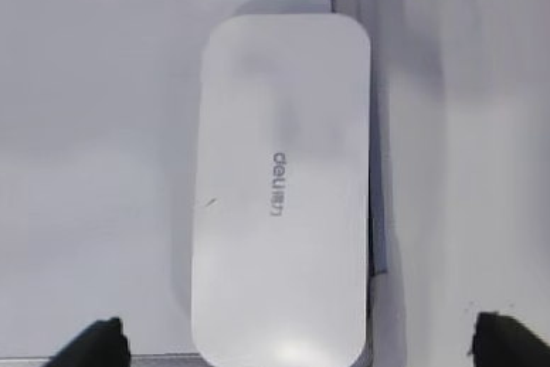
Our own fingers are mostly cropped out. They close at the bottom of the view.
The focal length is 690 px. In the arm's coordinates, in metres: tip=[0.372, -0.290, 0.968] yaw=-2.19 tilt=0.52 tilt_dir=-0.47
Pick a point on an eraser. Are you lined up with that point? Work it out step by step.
Eraser: at (279, 192)
Going straight down, the gripper lands at: (320, 318)
Offset right in the image: about -0.013 m
Offset up in the image: about 0.042 m
Image right, in the arm's axes = (cos(yaw), sin(yaw)) = (cos(-2.19), sin(-2.19)) = (-0.580, -0.814)
Image up, in the arm's axes = (-sin(yaw), cos(yaw)) = (0.814, -0.580)
Move = offset right * image right + offset up * image up = -0.013 * (-0.580, -0.814) + 0.042 * (0.814, -0.580) = (0.042, -0.014) m
Goal = tip + move = (0.372, -0.290) + (0.042, -0.014) = (0.414, -0.304) m
Distance to move = sqrt(0.042^2 + (-0.014)^2) = 0.044 m
Lined up (within 0.02 m)? 0.044 >= 0.02, so no
